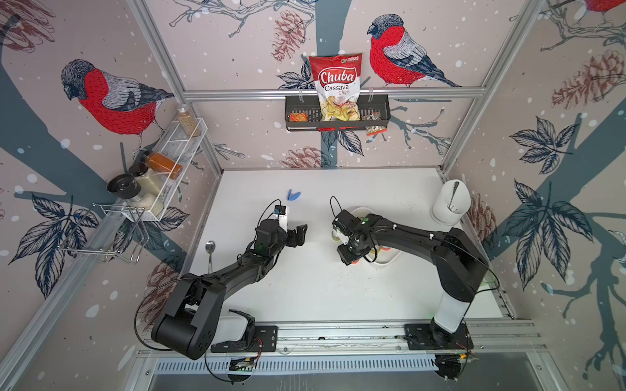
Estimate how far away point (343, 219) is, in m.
0.72
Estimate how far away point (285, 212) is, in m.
0.80
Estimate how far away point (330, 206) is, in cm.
74.4
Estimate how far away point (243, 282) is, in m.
0.57
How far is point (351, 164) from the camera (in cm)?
125.3
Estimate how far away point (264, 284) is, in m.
0.86
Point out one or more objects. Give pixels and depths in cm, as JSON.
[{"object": "spoon in holder cup", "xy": [455, 186], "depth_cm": 96.4}, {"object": "white utensil holder cup", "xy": [452, 203], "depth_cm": 97.6}, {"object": "blue tape dispenser", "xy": [291, 196], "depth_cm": 109.2}]
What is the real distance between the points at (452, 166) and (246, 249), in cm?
107.7
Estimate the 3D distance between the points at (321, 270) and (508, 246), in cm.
69.3
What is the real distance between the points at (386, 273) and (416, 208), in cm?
34.7
